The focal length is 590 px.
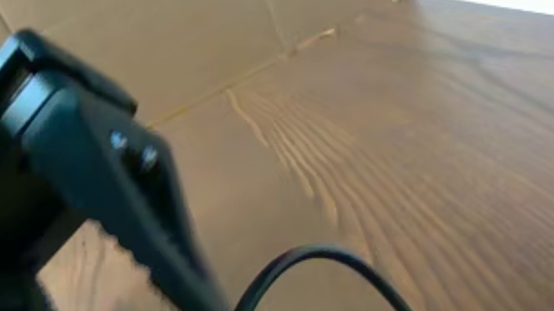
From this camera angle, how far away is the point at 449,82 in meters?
0.712

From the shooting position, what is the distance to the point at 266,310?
47.9 centimetres

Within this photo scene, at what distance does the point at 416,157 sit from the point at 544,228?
16.1 centimetres

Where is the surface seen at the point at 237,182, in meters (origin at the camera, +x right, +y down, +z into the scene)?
(-0.048, 0.032, 0.695)

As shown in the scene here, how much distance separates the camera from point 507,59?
705 millimetres

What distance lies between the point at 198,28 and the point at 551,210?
64.2cm

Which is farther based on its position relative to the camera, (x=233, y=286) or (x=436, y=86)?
(x=436, y=86)

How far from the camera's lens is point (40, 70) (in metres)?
0.169

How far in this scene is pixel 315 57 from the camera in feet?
3.178

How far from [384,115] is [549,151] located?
201 millimetres

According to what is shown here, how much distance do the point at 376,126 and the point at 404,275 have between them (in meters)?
0.257

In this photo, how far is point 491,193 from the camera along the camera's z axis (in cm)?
51.2

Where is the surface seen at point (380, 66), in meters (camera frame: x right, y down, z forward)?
(0.129, -0.114, 0.828)

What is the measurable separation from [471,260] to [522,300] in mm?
52

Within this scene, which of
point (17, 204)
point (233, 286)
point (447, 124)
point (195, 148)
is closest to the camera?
point (17, 204)

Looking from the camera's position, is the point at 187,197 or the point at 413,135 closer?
the point at 413,135

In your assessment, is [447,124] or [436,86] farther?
[436,86]

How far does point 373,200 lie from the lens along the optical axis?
560mm

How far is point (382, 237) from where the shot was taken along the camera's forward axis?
51.0 centimetres

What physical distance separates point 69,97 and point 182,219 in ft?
0.180

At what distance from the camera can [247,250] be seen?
56.4cm

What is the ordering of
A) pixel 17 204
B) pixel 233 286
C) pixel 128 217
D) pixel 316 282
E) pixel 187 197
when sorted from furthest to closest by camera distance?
pixel 187 197 > pixel 233 286 > pixel 316 282 > pixel 17 204 > pixel 128 217

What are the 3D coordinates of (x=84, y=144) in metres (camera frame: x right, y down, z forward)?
(-0.053, -0.003, 0.158)
